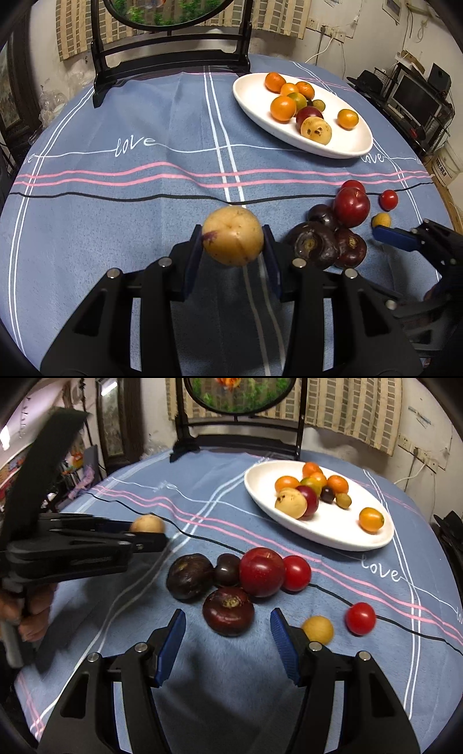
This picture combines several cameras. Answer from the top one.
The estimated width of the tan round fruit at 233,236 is 3.7 centimeters.
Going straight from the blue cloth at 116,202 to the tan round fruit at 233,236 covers 12.7 centimeters.
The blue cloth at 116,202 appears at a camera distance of 15.0 centimeters.
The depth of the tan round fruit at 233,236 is 9.8 centimeters.
